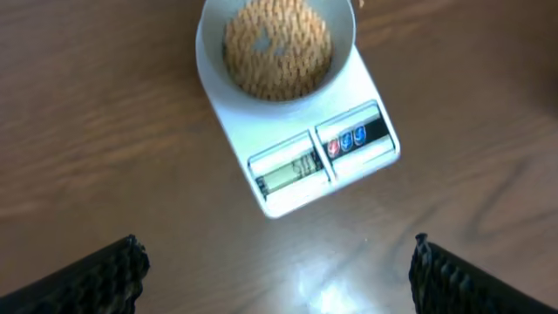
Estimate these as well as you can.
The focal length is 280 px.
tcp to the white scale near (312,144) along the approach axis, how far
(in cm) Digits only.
18.3
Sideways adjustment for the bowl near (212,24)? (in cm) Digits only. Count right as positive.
-5.5
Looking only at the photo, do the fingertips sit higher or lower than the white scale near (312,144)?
lower
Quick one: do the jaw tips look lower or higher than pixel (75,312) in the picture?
higher
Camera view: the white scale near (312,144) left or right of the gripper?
right
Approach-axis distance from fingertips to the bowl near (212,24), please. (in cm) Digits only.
17.9
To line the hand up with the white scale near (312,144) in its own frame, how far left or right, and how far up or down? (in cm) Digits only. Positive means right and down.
[3.1, 3.8]
